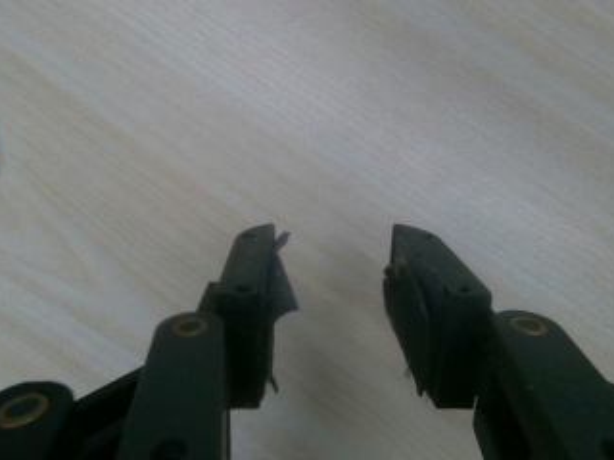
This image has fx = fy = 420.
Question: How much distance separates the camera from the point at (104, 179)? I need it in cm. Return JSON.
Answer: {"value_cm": 13.6}

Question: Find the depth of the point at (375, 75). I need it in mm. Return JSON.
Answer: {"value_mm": 136}

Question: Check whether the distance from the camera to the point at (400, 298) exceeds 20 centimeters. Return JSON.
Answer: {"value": false}

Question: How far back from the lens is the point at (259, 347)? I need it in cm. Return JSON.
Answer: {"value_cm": 7.4}

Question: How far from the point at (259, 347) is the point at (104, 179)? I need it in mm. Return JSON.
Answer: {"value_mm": 94}

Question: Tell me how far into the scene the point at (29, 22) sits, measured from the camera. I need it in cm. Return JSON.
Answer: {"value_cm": 13.8}

